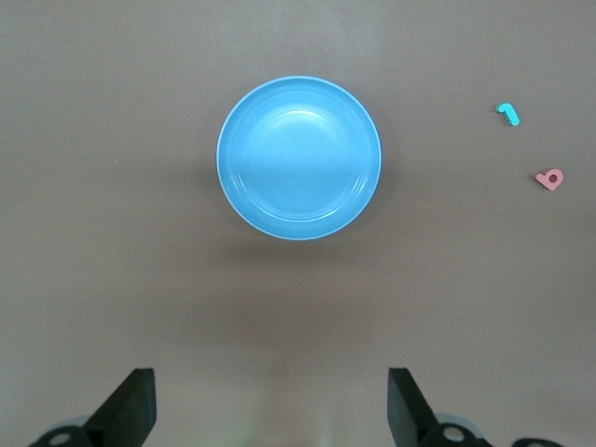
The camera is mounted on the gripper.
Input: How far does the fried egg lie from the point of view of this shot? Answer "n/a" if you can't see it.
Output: n/a
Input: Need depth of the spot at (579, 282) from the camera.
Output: The spot at (579, 282) appears at a camera distance of 21.7 inches.
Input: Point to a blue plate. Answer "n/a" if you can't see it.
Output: (300, 158)
